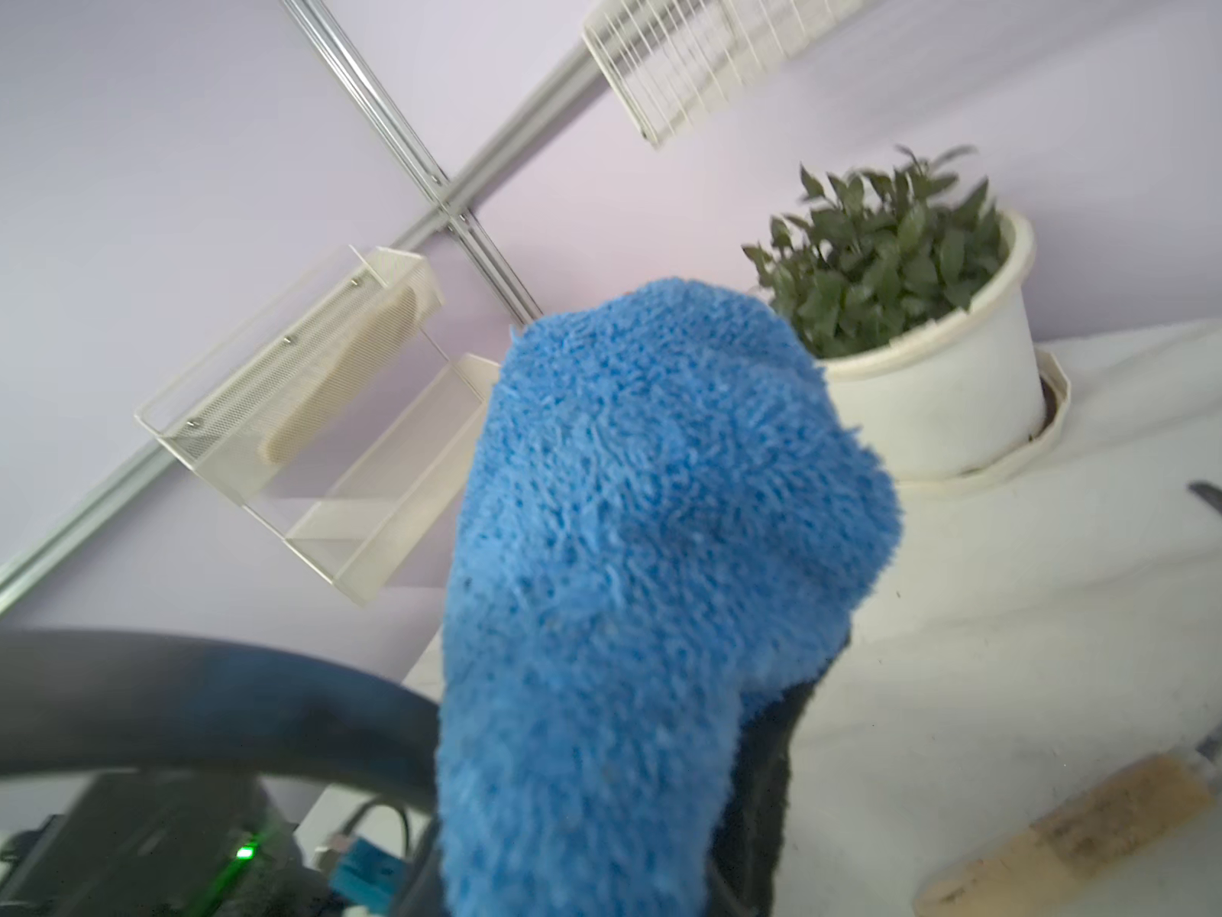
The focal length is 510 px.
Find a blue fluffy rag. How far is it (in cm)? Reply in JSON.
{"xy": [631, 555], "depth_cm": 5.7}
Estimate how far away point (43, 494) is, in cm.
53.1
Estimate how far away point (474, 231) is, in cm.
79.4
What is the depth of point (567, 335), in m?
0.076
